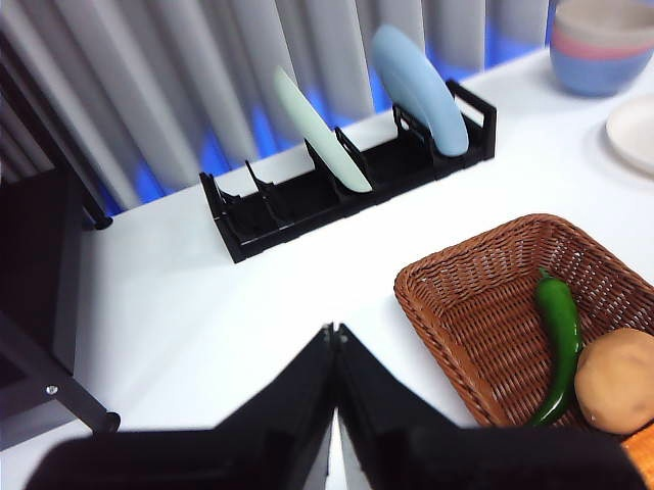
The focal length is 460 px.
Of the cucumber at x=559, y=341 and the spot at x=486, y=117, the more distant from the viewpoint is the spot at x=486, y=117.
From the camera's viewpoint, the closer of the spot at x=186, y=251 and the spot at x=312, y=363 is the spot at x=312, y=363.
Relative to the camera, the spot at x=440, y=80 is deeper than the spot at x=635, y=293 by 12 cm.
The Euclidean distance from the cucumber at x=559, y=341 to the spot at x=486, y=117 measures 33 cm.
